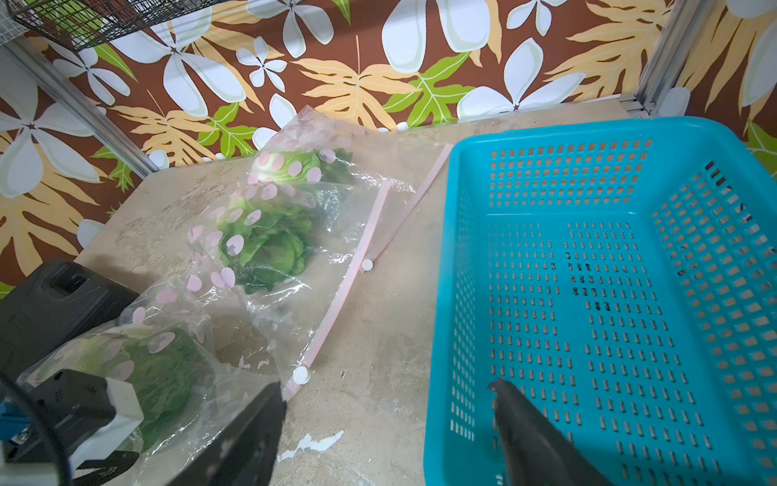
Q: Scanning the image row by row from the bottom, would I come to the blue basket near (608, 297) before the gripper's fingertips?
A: no
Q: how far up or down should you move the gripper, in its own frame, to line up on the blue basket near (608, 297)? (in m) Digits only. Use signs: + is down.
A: +0.096
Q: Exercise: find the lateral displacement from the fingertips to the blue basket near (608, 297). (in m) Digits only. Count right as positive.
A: +0.241
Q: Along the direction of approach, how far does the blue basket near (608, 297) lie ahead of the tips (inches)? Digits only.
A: 7.1
